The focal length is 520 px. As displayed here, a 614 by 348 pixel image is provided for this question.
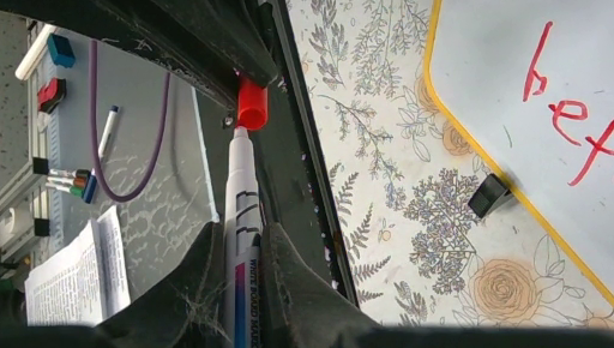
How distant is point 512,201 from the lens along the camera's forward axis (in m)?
0.346

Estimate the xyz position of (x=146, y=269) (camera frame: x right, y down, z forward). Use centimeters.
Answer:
(-18.7, 11.1, 58.8)

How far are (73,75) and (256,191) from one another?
756 mm

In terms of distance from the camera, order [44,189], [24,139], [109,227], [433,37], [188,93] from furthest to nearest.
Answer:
[24,139] → [44,189] → [109,227] → [188,93] → [433,37]

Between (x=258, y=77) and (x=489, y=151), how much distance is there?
0.187 m

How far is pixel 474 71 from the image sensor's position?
1.004 feet

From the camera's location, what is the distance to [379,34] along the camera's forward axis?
1.413 ft

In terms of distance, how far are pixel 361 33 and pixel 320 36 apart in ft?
0.146

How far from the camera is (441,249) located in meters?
0.371

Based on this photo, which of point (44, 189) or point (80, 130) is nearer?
point (80, 130)

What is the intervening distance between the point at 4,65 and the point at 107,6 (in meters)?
2.481

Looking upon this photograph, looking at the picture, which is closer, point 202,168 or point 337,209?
point 337,209

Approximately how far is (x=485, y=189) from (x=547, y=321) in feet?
0.283

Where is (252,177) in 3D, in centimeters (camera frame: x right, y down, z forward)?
(-1.7, 0.1, 16.1)

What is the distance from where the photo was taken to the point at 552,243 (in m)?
0.328

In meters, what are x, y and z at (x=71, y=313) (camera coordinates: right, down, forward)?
(-0.324, 0.192, 0.680)

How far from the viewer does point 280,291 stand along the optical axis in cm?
9.3

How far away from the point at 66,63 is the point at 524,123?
0.735m

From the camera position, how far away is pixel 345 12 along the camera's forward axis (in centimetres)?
45.6

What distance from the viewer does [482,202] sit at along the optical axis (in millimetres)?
325

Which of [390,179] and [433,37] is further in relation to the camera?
[390,179]

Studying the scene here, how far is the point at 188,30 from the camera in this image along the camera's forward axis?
171 mm

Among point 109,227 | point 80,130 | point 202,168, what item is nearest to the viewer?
point 202,168
